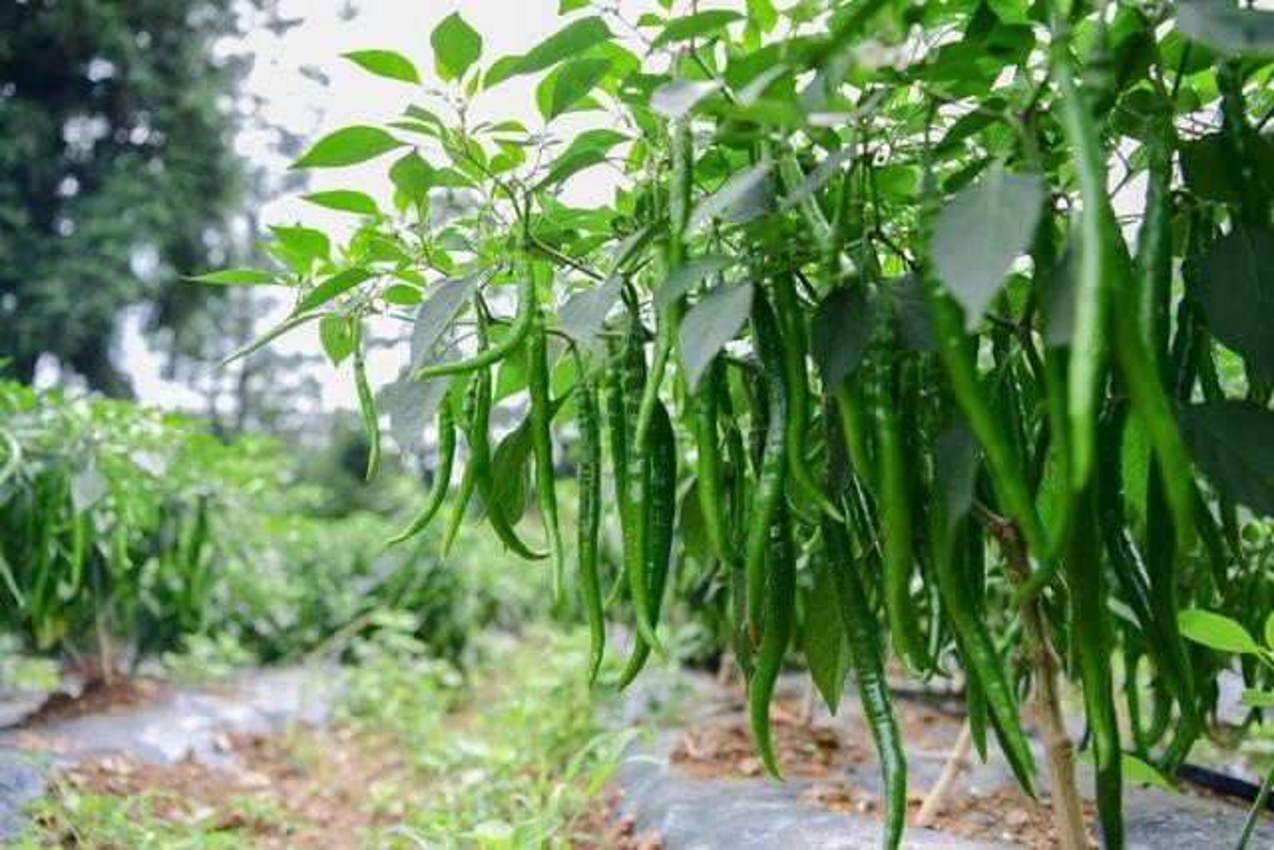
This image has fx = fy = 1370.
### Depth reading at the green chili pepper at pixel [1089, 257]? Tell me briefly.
About 576 millimetres from the camera.

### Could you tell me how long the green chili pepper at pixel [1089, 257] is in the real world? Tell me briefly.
Looks like 197 millimetres.

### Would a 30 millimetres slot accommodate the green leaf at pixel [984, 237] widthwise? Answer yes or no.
no

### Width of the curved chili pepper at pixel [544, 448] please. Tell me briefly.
Close to 12 millimetres.

